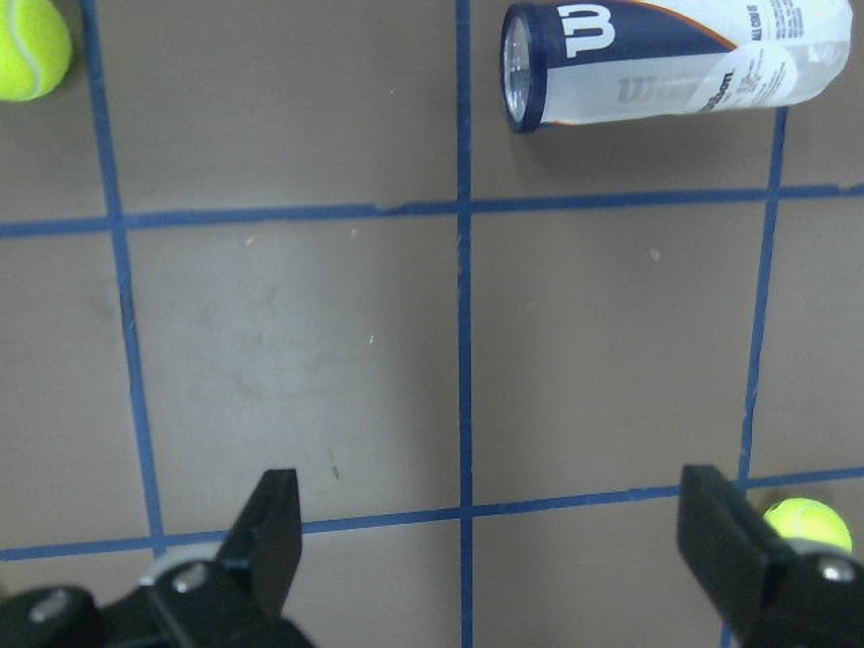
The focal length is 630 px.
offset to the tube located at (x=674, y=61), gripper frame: 12.0 cm to the right, 14.5 cm up and 25.1 cm forward.
